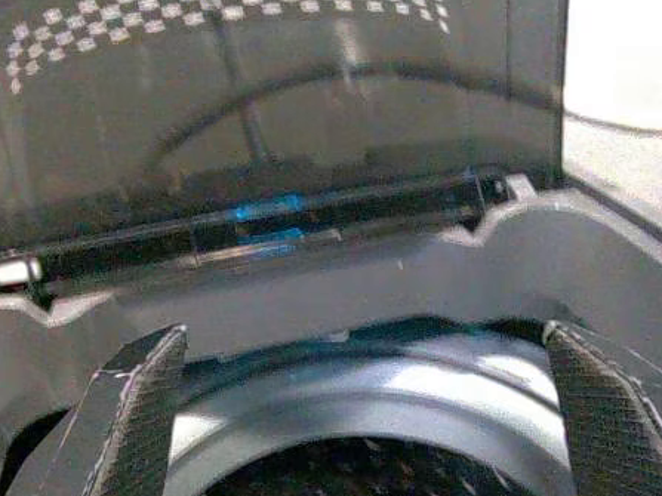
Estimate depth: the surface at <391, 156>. 42.5 cm
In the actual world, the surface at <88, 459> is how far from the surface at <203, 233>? 34.0 cm
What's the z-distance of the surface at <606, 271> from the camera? 37.9 cm
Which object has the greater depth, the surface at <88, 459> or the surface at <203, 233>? the surface at <203, 233>
